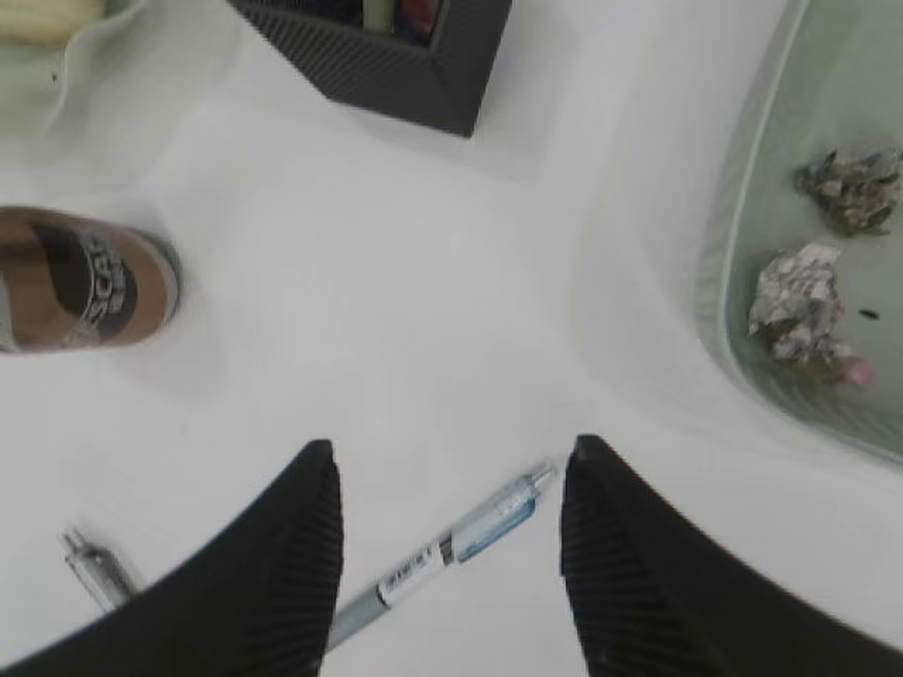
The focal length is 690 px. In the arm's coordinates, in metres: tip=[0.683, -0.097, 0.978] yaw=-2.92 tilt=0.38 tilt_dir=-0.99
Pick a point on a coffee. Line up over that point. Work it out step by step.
Coffee: at (86, 282)
Where the gripper would land: (498, 336)
Error right in the picture ≈ -0.152 m
Error up in the picture ≈ 0.026 m
Picture right, in the arm's axes = (cos(yaw), sin(yaw)) = (cos(-2.92), sin(-2.92)) = (-0.976, -0.220)
Picture up, in the arm's axes = (-sin(yaw), cos(yaw)) = (0.220, -0.976)
Move = error right × picture right + error up × picture up = -0.152 × (-0.976, -0.220) + 0.026 × (0.220, -0.976) = (0.154, 0.008) m
Goal = tip + move = (0.683, -0.097) + (0.154, 0.008) = (0.837, -0.089) m
Length of the move = √(0.154² + 0.008²) = 0.154 m
Lined up before moving (within 0.02 m)? 0.154 ≥ 0.02, so no
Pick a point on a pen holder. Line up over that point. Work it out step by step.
Pen holder: at (431, 85)
Where the gripper would land: (498, 336)
Error right in the picture ≈ -0.021 m
Error up in the picture ≈ 0.095 m
Picture right, in the arm's axes = (cos(yaw), sin(yaw)) = (cos(-2.92), sin(-2.92)) = (-0.976, -0.220)
Picture up, in the arm's axes = (-sin(yaw), cos(yaw)) = (0.220, -0.976)
Move = error right × picture right + error up × picture up = -0.021 × (-0.976, -0.220) + 0.095 × (0.220, -0.976) = (0.041, -0.088) m
Goal = tip + move = (0.683, -0.097) + (0.041, -0.088) = (0.724, -0.185) m
Length of the move = √(0.041² + (-0.088)²) = 0.097 m
Lined up before moving (within 0.02 m)? 0.097 ≥ 0.02, so no
